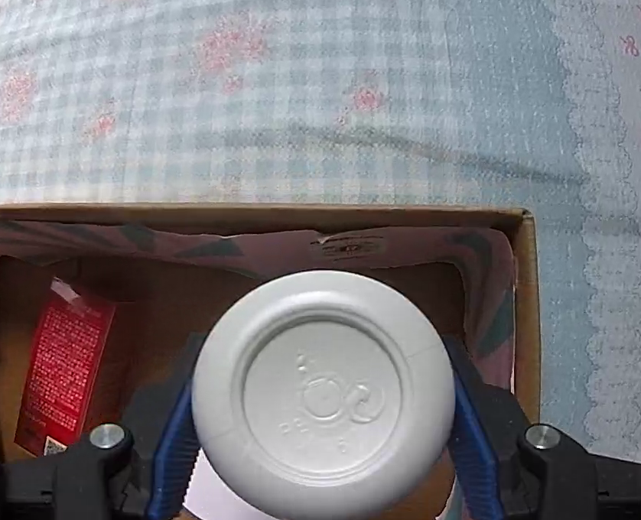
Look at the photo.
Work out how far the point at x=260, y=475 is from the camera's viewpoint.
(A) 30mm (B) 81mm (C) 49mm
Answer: (B) 81mm
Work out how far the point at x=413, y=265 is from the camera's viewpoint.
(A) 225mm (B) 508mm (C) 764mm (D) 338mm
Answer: (A) 225mm
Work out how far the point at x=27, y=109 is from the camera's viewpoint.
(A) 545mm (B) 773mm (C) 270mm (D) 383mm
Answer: (C) 270mm
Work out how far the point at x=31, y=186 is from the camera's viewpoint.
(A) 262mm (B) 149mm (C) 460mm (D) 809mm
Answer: (A) 262mm
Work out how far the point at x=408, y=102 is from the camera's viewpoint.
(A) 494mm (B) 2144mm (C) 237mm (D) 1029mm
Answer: (C) 237mm
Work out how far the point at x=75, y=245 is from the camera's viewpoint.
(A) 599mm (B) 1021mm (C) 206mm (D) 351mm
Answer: (C) 206mm
